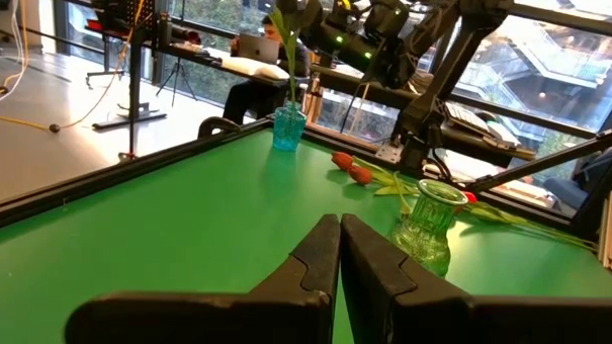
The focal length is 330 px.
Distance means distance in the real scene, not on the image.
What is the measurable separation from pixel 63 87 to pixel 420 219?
4.482 m

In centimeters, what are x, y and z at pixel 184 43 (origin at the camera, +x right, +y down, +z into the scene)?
(-97.4, -103.5, 262.5)

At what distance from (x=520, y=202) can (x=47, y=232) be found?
863 millimetres

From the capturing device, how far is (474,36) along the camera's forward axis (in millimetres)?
653

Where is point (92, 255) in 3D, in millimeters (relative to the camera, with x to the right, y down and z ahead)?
(-214, 84, 327)

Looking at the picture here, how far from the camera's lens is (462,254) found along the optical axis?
19.89 inches

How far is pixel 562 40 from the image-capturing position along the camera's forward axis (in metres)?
2.870

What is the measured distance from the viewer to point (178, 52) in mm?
2323

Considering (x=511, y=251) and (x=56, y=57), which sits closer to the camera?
(x=511, y=251)

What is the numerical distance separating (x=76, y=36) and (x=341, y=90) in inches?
173.77

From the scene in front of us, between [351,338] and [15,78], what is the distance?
4.664 m

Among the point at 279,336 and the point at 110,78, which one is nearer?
the point at 279,336

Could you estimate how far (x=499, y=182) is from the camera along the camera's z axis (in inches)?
28.82

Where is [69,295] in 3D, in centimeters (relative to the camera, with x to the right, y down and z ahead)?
(-20.5, 10.7, 28.1)

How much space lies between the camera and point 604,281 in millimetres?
533

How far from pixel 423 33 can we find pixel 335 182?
1.065ft

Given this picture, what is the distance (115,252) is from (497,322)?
380mm

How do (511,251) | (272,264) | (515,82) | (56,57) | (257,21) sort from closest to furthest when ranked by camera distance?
(272,264), (511,251), (515,82), (257,21), (56,57)

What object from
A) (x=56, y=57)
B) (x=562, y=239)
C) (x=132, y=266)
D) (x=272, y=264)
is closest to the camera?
(x=132, y=266)

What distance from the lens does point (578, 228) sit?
0.680 metres

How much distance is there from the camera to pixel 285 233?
0.443 metres

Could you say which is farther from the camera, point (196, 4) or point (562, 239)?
point (196, 4)

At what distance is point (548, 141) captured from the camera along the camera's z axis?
3.098m
